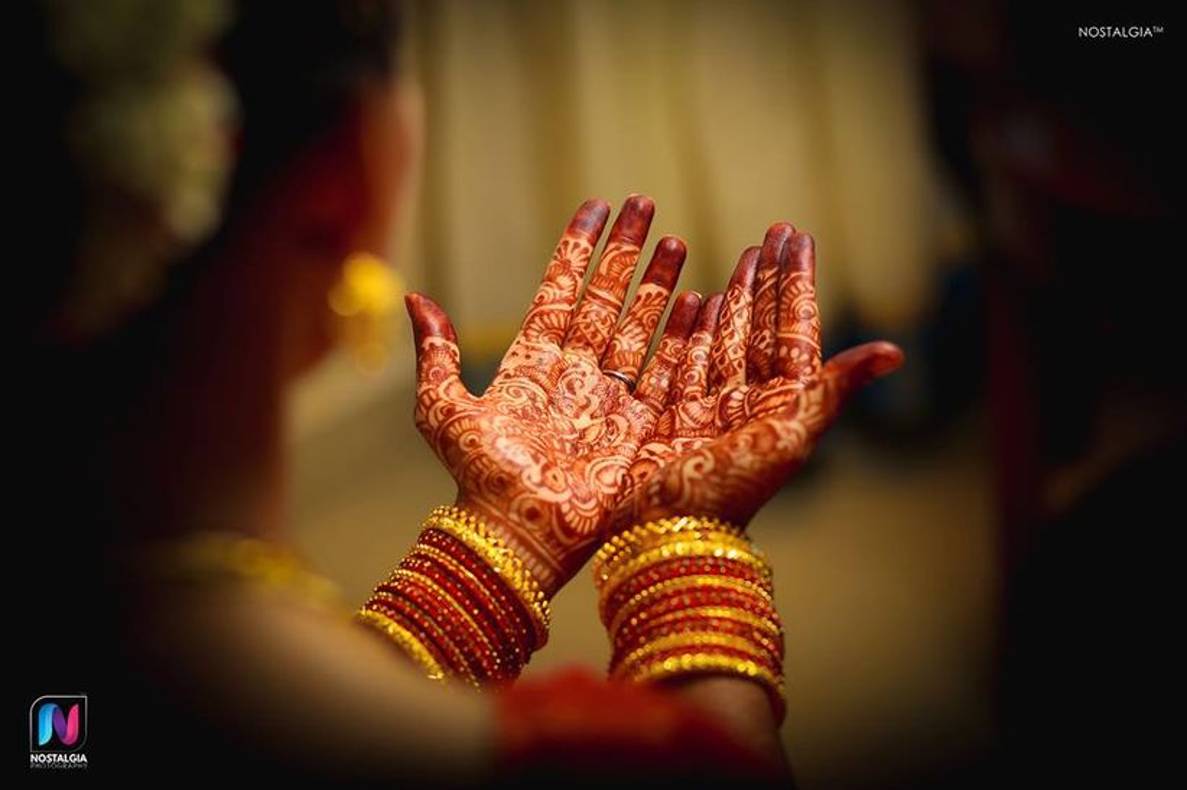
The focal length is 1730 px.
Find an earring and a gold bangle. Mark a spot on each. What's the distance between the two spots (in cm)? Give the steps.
Earring: at (367, 309), depth ≈ 57.3 cm
Gold bangle: at (672, 553), depth ≈ 69.4 cm
Difference across the image ≈ 14.1 cm
Depth difference = 69.4 - 57.3 = 12.1 cm
Straight-line distance = √(difference across the image² + depth difference²) = √(14.1² + 12.1²) = 18.6 cm
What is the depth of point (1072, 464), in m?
0.95
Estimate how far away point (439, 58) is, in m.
1.01
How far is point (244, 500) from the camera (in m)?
0.57
